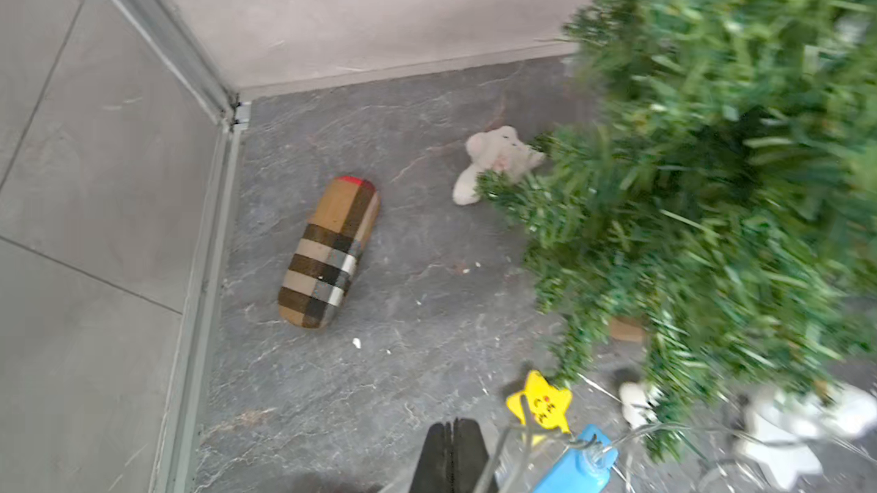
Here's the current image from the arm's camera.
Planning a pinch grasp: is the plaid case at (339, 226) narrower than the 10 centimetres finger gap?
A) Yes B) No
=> A) Yes
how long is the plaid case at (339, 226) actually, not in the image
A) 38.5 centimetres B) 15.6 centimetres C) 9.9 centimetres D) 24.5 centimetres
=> B) 15.6 centimetres
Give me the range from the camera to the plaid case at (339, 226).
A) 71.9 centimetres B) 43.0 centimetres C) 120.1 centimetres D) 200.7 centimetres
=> B) 43.0 centimetres
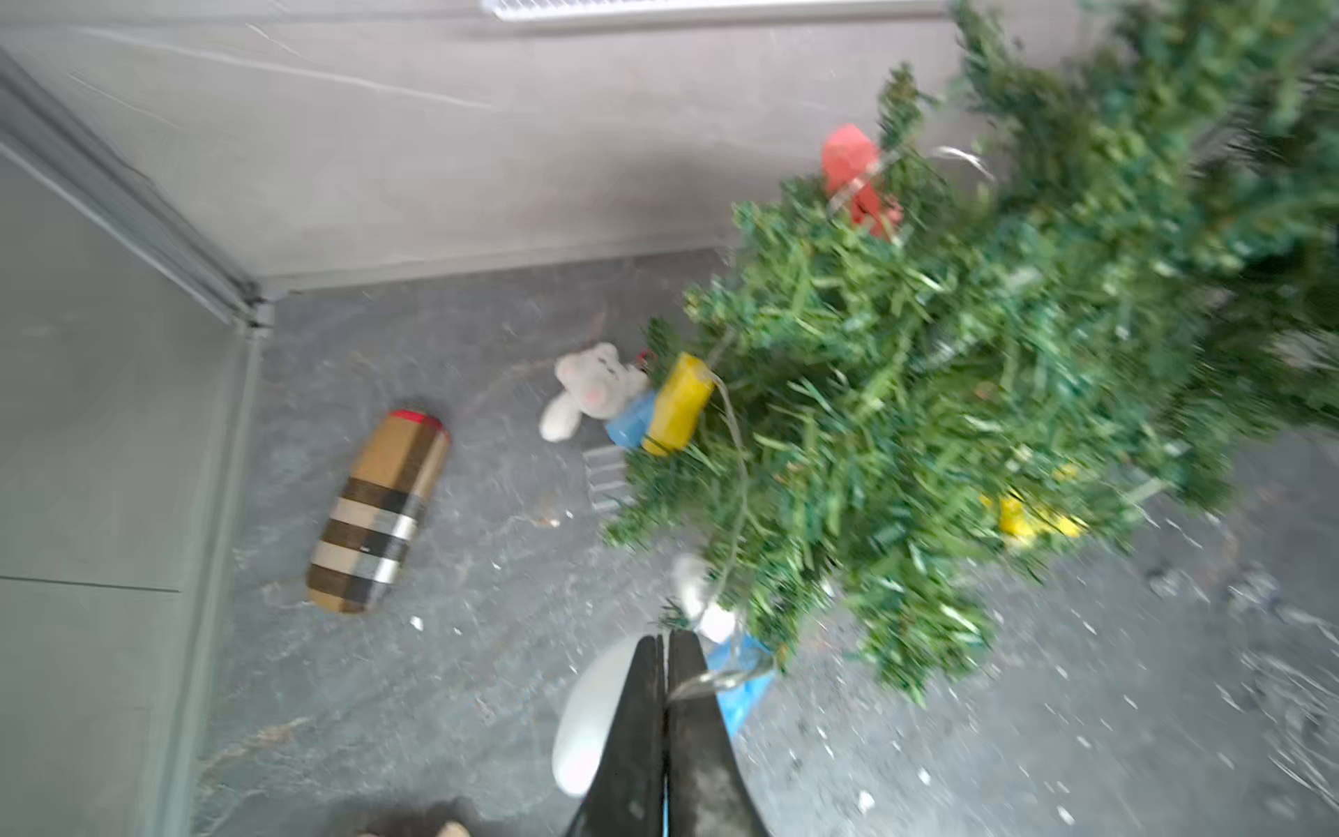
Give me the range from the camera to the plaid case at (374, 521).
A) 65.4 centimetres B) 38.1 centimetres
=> B) 38.1 centimetres
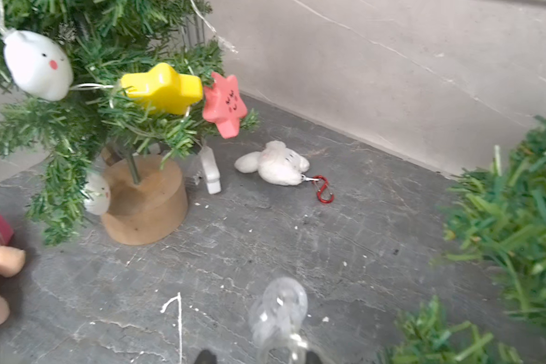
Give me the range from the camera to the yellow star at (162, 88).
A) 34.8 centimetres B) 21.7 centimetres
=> B) 21.7 centimetres
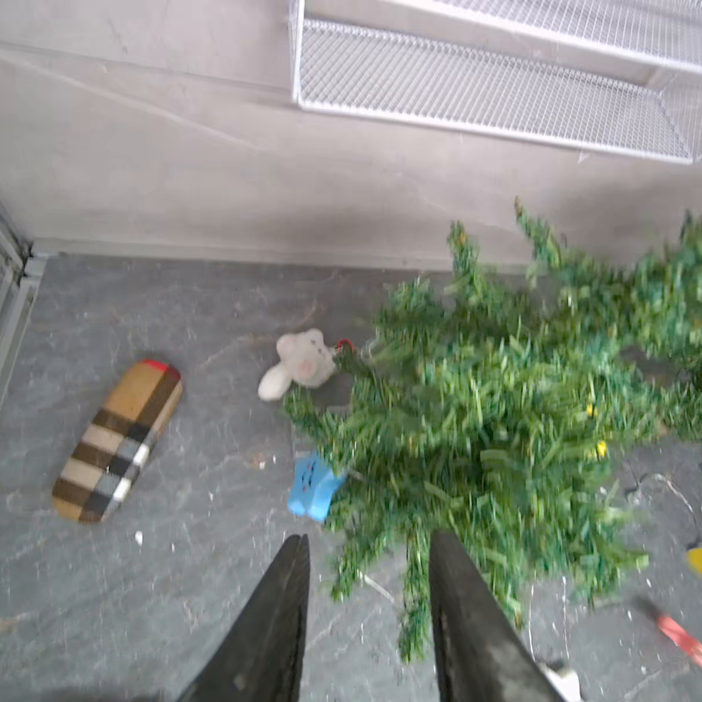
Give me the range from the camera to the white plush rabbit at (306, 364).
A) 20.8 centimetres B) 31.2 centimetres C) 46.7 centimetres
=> C) 46.7 centimetres
